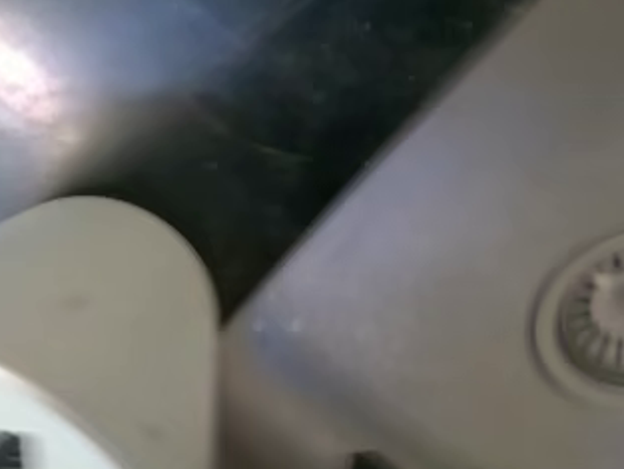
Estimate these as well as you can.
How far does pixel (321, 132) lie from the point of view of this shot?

5.7 inches

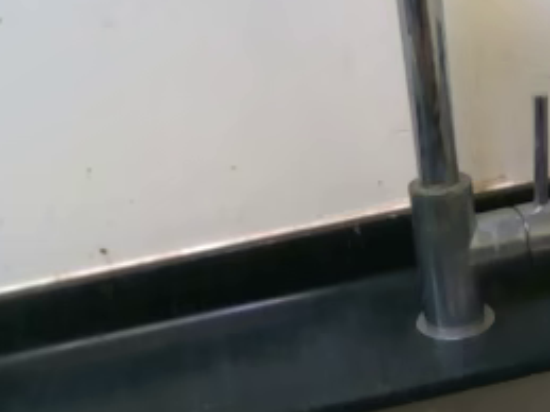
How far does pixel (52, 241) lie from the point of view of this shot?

18.8 inches

